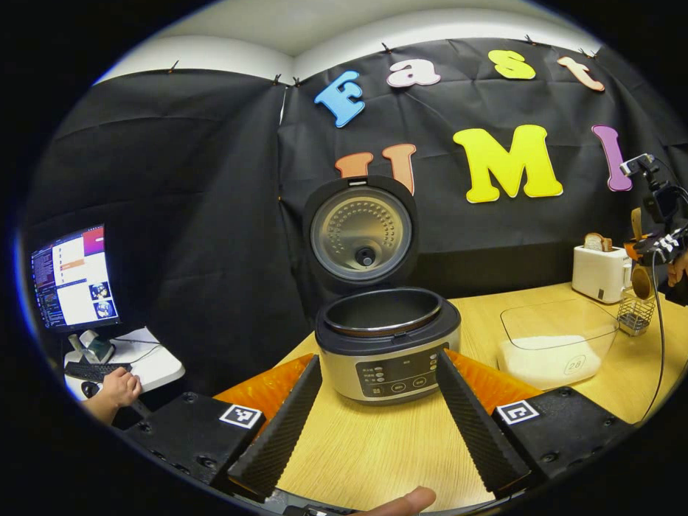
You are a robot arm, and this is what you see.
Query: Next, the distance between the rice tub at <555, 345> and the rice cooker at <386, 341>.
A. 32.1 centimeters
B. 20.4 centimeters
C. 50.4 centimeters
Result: A
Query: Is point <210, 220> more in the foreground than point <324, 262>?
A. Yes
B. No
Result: B
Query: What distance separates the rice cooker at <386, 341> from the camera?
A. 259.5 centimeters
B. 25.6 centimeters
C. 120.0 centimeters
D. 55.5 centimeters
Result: B
